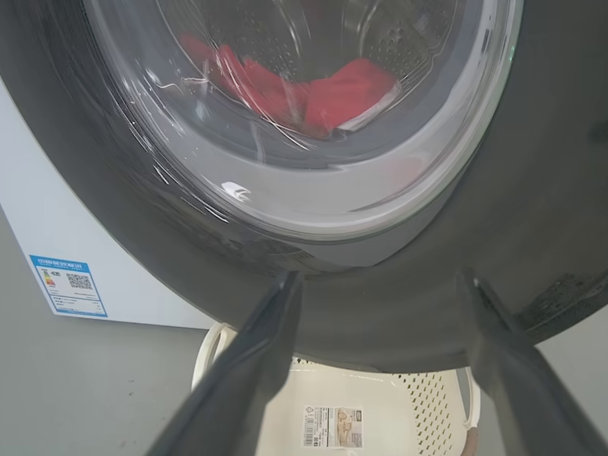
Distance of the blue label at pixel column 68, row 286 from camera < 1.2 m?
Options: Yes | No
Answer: Yes
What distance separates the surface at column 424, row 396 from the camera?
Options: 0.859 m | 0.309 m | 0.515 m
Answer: 0.515 m
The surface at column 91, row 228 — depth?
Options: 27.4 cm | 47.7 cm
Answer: 47.7 cm
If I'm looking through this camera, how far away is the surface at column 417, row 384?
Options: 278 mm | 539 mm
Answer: 539 mm
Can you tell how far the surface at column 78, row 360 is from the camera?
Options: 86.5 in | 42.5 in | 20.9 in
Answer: 20.9 in
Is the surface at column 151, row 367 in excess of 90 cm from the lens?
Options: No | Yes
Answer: No
